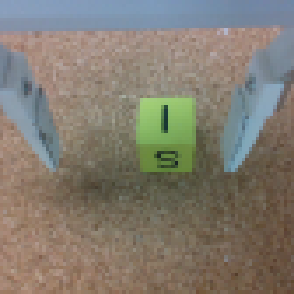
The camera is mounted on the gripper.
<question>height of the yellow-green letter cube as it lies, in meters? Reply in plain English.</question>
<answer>It stands 0.035 m high.</answer>
